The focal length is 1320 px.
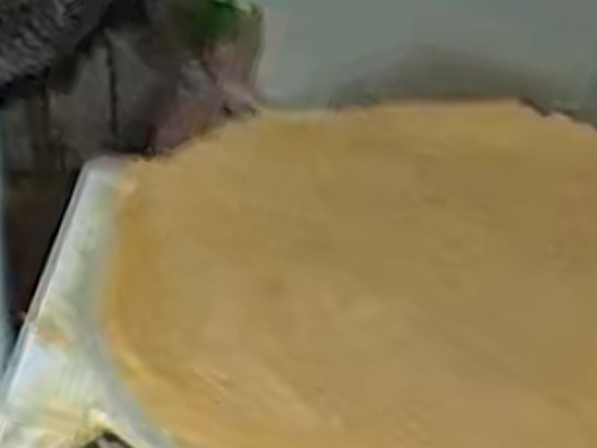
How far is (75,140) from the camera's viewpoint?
2.60 metres

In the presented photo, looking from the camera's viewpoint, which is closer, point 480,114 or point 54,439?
point 54,439

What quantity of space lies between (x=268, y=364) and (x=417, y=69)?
1.62 m

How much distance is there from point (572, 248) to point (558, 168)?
0.445 feet

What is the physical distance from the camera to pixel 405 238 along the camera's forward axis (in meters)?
1.23

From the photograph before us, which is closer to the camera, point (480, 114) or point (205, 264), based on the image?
point (205, 264)

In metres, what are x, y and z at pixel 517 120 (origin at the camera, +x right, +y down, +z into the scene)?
(0.231, -0.109, 1.390)

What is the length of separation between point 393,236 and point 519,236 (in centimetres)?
12.1

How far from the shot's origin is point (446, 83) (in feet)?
8.78

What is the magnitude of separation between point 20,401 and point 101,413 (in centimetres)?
6.3

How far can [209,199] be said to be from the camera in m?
1.25

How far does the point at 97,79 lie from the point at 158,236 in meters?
1.31

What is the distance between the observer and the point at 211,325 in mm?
1106

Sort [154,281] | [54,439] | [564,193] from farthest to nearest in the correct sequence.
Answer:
[564,193] → [154,281] → [54,439]

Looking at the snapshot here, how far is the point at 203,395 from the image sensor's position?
3.417 feet

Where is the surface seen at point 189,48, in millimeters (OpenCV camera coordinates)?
(-206, -332, 2495)

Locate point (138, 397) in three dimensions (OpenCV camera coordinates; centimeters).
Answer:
(-12.8, 14.0, 106.0)

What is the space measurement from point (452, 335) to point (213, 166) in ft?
1.04

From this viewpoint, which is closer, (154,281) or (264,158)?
(154,281)

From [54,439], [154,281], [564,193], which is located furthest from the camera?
[564,193]

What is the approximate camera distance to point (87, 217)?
1.27 meters

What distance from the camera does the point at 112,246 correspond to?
120.3 centimetres

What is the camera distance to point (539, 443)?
1010 millimetres
